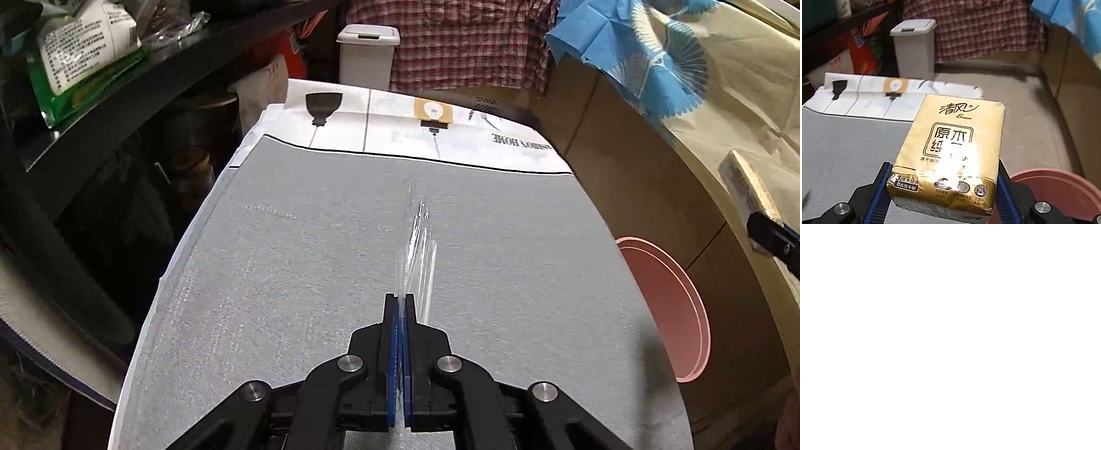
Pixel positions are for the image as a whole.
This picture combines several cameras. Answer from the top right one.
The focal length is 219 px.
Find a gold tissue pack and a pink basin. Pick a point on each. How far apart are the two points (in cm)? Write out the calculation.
Gold tissue pack: at (950, 154), depth: about 10.8 cm
Pink basin: at (1077, 201), depth: about 33.7 cm
Offset in the image plane: about 29.6 cm
Depth offset = 33.7 - 10.8 = 22.9 cm
Total distance = sqrt(offset in the image plane^2 + depth offset^2) = sqrt(29.6^2 + 22.9^2) = 37.4 cm
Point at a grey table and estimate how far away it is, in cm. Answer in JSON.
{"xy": [828, 151], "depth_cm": 37.3}
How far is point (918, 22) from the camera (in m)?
1.06
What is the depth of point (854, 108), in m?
0.48
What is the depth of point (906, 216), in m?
0.27
